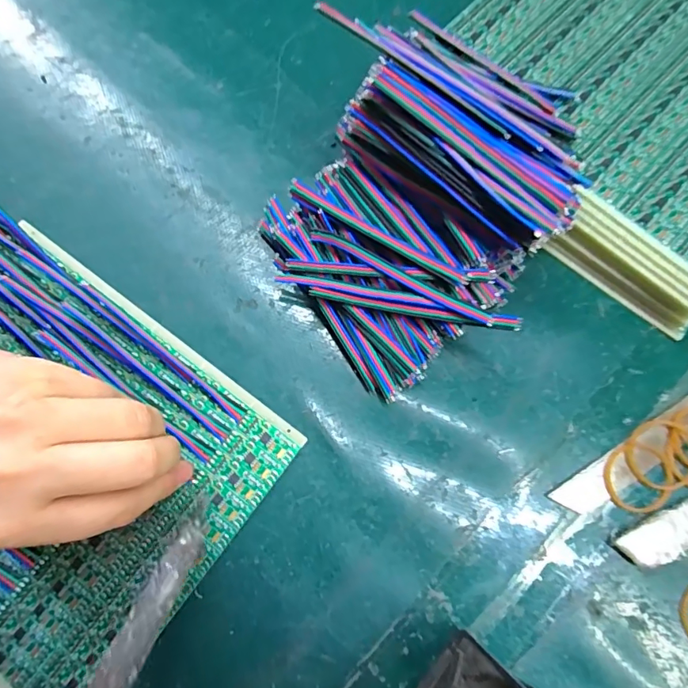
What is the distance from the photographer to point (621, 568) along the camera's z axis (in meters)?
0.225

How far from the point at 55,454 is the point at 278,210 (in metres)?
0.156

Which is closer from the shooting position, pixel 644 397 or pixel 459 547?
pixel 459 547

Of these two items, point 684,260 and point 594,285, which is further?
point 594,285

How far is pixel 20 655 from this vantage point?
20.0cm

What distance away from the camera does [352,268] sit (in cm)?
23.7

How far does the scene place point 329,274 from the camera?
0.239 m

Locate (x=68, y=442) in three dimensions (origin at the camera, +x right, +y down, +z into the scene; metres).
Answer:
(-0.098, 0.035, 0.165)

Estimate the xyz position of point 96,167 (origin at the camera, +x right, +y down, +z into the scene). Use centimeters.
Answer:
(-14.1, -10.1, 27.2)

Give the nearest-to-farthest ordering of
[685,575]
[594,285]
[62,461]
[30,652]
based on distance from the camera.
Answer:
[62,461] < [30,652] < [685,575] < [594,285]

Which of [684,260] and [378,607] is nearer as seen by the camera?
[378,607]

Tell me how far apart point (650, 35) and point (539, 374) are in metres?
0.199

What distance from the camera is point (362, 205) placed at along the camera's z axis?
0.240m

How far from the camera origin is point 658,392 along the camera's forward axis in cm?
24.7

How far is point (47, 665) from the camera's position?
0.655 ft

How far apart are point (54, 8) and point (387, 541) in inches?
14.41

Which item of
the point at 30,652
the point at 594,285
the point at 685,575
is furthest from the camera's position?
the point at 594,285

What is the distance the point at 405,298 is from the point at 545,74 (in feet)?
0.487

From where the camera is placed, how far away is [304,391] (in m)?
0.240

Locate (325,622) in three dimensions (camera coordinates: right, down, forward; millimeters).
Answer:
(-8, 125, 210)

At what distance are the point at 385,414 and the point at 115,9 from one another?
11.69 inches

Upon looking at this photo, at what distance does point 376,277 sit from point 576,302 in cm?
11.0

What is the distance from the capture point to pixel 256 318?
0.250 m
